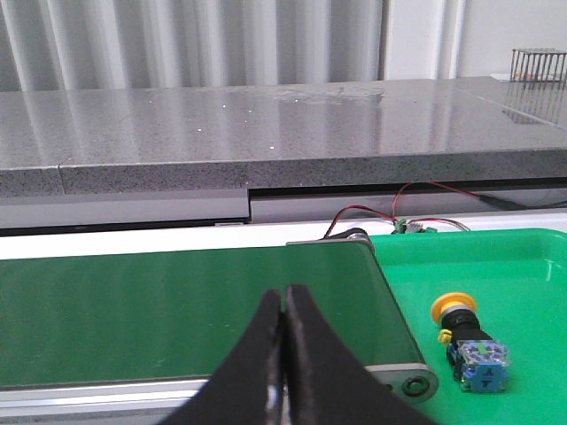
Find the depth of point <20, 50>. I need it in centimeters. 90.8 centimeters
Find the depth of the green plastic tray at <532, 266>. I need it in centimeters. 38.0 centimeters
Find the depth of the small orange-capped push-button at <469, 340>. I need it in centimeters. 26.3 centimeters
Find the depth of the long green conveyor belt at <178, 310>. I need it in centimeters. 25.6 centimeters
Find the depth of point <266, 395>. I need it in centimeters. 6.8 centimeters
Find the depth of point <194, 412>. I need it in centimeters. 6.3 centimeters
